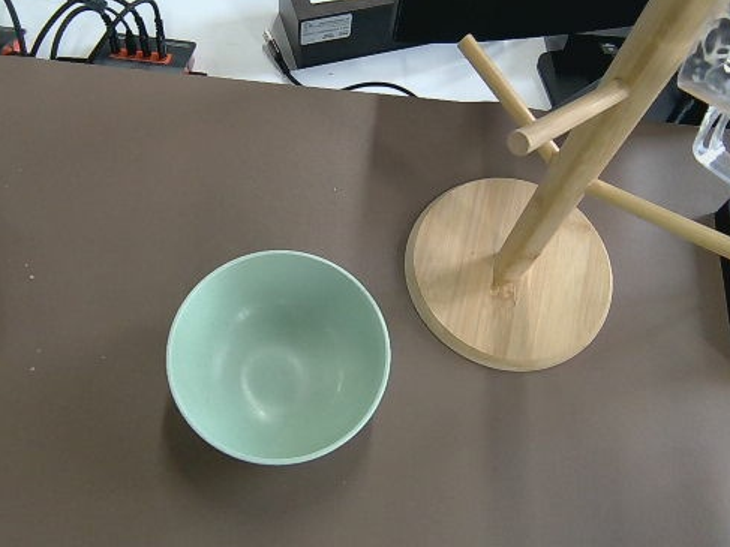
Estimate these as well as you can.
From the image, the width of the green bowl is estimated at 13.2 centimetres.
